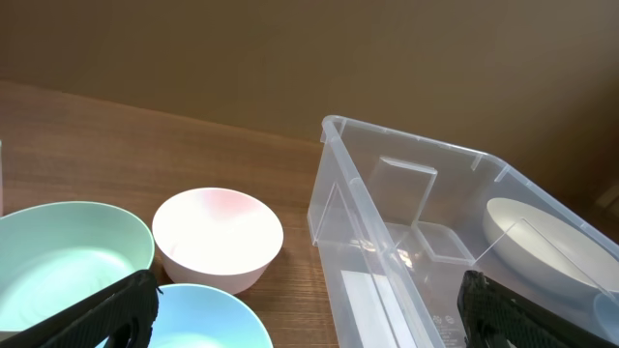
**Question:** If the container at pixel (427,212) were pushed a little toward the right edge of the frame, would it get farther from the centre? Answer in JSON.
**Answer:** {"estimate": "yes"}

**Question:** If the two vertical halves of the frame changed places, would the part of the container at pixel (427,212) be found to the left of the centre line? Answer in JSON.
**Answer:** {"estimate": "yes"}

